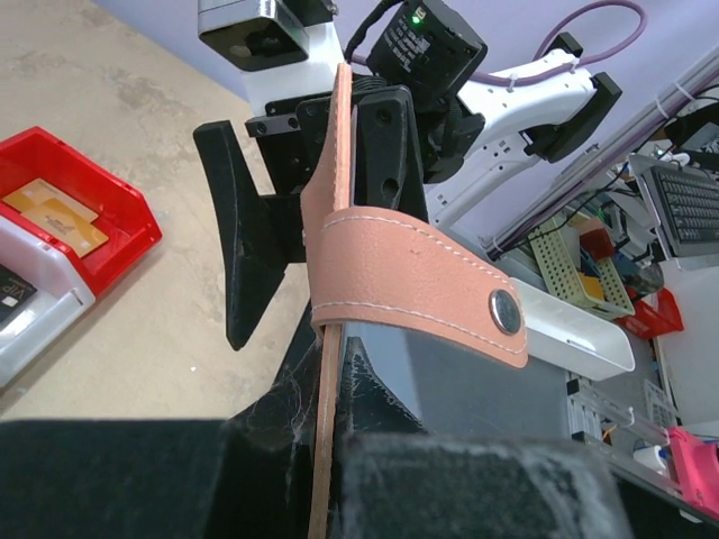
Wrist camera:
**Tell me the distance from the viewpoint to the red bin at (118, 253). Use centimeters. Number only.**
51.0

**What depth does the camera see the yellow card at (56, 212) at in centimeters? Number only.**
54.0

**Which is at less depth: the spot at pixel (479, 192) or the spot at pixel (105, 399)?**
spot at pixel (105, 399)

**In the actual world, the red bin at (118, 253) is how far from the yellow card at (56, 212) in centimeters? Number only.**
11.3

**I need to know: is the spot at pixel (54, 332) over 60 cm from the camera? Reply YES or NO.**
NO

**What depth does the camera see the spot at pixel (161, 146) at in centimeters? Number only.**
68.7

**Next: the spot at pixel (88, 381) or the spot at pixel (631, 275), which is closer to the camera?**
spot at pixel (88, 381)

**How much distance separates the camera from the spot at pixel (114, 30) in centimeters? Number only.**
77.3

